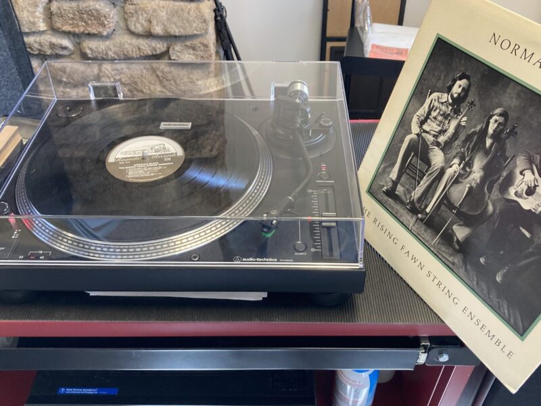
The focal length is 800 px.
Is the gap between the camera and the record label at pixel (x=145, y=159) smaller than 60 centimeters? Nope
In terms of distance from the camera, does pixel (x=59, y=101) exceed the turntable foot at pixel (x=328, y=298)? Yep
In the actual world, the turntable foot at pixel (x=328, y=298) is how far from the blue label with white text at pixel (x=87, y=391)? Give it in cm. Estimated: 43.6 centimeters.
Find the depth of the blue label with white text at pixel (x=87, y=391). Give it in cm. It's roughly 115.4 centimeters from the lens.
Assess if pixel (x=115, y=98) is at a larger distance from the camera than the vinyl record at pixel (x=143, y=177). Yep
